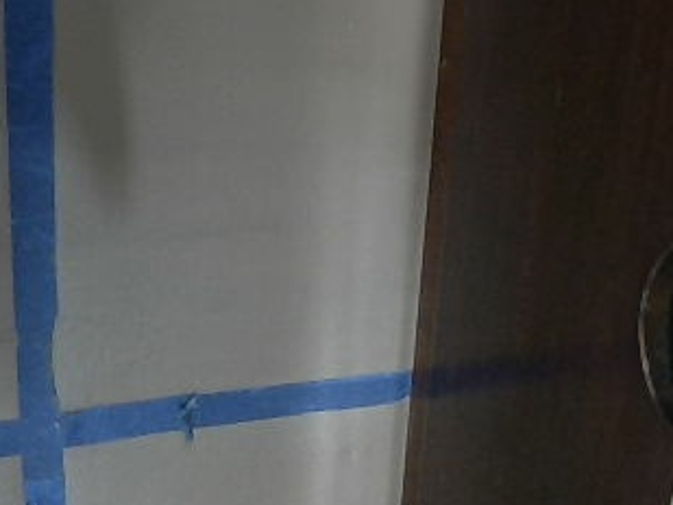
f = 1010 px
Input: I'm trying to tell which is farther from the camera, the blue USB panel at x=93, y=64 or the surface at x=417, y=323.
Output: no blue USB panel in view
Input: Where in the image can you see a dark panel?
Output: x=576, y=155
Input: What is the distance between the camera and the surface at x=133, y=362? A rough figure will do.
Output: ~260 mm
